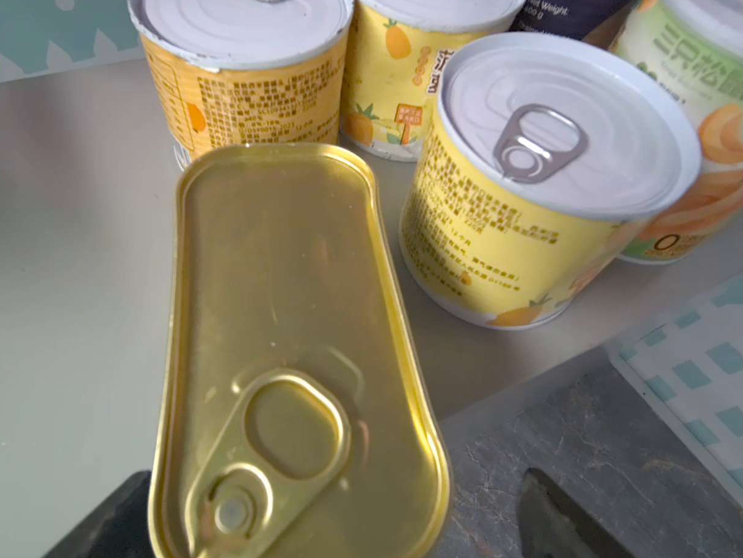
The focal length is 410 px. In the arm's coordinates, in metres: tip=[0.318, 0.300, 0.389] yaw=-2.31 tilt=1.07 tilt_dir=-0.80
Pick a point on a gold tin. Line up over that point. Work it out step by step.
Gold tin: pixel (300, 502)
Where the gripper would land: (333, 500)
Gap right in the image ≈ -0.009 m
Gap up in the image ≈ -0.002 m
Image right, in the arm's axes = (cos(yaw), sin(yaw)) = (cos(-2.31), sin(-2.31)) = (-0.674, -0.739)
Image up, in the arm's axes = (-sin(yaw), cos(yaw)) = (0.739, -0.674)
Move = gap right × image right + gap up × image up = -0.009 × (-0.674, -0.739) + (-0.002) × (0.739, -0.674) = (0.005, 0.008) m
Goal = tip + move = (0.318, 0.300) + (0.005, 0.008) = (0.323, 0.308) m
Distance to move = √(0.005² + 0.008²) = 0.009 m
Lined up before the move (within 0.02 m)? 0.009 < 0.02, so yes
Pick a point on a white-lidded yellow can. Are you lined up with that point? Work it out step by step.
White-lidded yellow can: pixel (561, 145)
Where the gripper would land: (333, 500)
Gap right in the image ≈ 0.062 m
Gap up in the image ≈ 0.079 m
Image right, in the arm's axes = (cos(yaw), sin(yaw)) = (cos(-2.31), sin(-2.31)) = (-0.674, -0.739)
Image up, in the arm's axes = (-sin(yaw), cos(yaw)) = (0.739, -0.674)
Move = gap right × image right + gap up × image up = 0.062 × (-0.674, -0.739) + 0.079 × (0.739, -0.674) = (0.017, -0.099) m
Goal = tip + move = (0.318, 0.300) + (0.017, -0.099) = (0.335, 0.201) m
Distance to move = √(0.017² + (-0.099)²) = 0.100 m
Lined up (within 0.02 m)? 0.100 ≥ 0.02, so no
